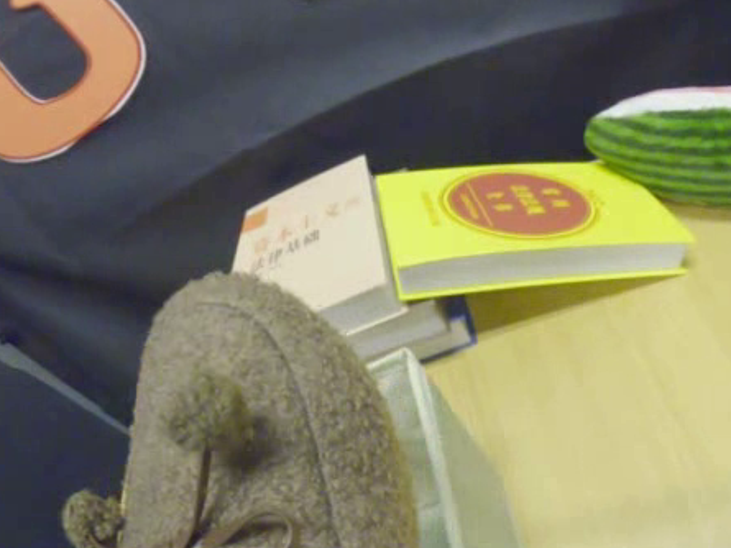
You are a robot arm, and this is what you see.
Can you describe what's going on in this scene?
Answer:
Several thick books are piled on a light wood-toned surface, with dark fabric behind them. A fuzzy brown item with pom-poms sits in the foreground beside a pale box-like object. A green striped object resembling a watermelon slice is at the right edge.
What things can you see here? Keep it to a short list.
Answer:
Books, fuzzy brown item with pom-poms, pale box, watermelon-like object, dark fabric
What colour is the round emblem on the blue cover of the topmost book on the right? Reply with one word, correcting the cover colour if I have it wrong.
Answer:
Yellow
I need to know which of the surface at column 552, row 227 and the surface at column 7, row 94 is farther from the camera. Return JSON.
Answer:
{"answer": "surface at column 7, row 94"}
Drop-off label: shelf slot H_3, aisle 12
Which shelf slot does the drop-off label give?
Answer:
H_3
How far away from the viewer does the yellow book at column 529, row 227 sit? Report lengths in cm. Return JSON.
Answer:
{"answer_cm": 45}
Work out how far the surface at column 511, row 520 is from the camera's viewpoint. Report lengths in cm. Return JSON.
Answer:
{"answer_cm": 32}
